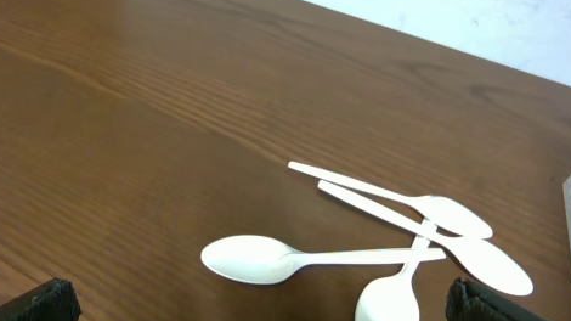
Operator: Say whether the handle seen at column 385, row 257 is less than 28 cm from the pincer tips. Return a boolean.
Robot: true
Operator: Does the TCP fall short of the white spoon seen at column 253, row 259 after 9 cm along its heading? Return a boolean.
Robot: true
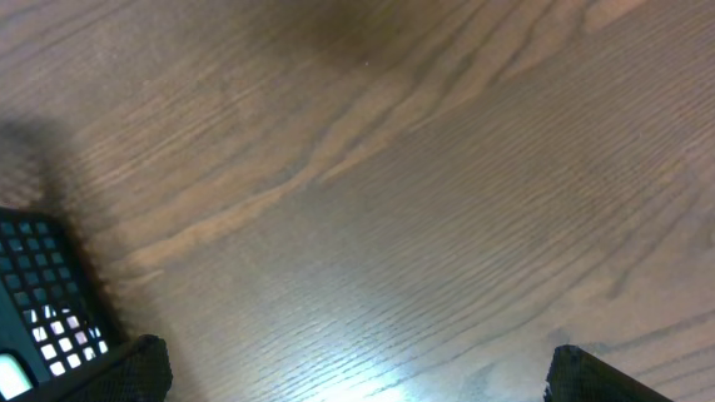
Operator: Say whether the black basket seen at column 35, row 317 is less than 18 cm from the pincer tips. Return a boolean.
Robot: false
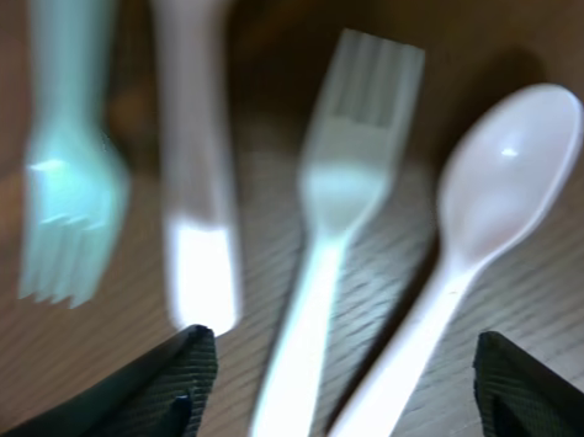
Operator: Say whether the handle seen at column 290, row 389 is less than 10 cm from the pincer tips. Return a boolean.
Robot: true
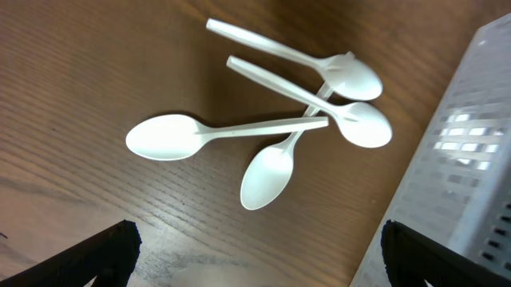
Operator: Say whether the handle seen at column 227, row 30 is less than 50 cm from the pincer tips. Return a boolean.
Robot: true
